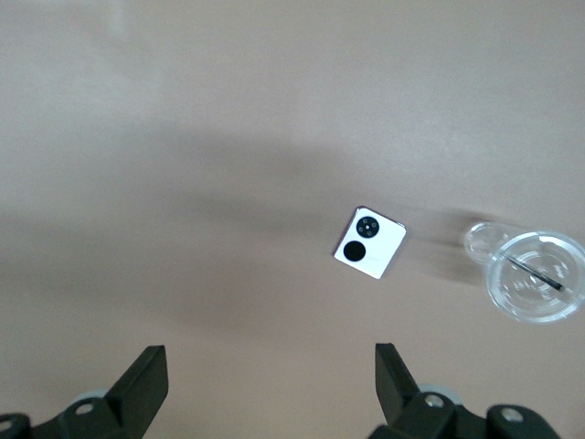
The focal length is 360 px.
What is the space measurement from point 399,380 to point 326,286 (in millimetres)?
423

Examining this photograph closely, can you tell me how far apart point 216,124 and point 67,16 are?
0.273m

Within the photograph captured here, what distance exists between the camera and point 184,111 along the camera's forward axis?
1.698ft

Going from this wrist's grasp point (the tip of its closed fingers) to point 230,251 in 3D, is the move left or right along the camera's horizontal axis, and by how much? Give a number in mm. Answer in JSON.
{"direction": "left", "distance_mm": 89}

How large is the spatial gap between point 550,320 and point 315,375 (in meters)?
0.346

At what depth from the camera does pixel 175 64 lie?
50.6cm

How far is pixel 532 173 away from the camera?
46.1 cm

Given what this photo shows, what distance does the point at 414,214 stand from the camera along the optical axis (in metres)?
0.497

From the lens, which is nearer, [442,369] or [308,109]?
[308,109]

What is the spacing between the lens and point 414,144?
47.7 centimetres

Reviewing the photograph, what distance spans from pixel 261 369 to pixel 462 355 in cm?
31.6

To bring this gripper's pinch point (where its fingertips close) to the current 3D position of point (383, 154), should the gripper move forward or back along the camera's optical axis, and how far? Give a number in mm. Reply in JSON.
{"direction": "forward", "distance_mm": 323}

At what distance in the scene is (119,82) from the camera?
52.4 cm

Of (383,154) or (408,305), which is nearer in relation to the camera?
(383,154)

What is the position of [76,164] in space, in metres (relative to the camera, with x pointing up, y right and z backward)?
(0.091, -0.350, -0.562)

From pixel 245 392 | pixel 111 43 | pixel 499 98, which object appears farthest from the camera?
pixel 245 392

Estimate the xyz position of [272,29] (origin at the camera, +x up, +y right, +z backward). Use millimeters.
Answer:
(259, -30, -475)

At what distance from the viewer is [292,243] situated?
0.533 m

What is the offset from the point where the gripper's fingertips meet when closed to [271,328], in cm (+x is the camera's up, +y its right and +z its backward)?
(-11.3, -2.7, -40.4)

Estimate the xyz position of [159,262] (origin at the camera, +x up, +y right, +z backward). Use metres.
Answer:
(-0.067, -0.220, -0.574)

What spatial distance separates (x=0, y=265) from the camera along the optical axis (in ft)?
2.042

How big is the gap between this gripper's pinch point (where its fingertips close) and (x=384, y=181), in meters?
0.375

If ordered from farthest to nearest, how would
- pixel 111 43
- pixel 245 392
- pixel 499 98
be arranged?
pixel 245 392 > pixel 111 43 > pixel 499 98

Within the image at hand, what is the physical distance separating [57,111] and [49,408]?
55.7 centimetres

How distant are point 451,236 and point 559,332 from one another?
208mm

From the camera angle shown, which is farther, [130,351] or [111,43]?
[130,351]

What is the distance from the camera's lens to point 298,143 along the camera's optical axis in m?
0.501
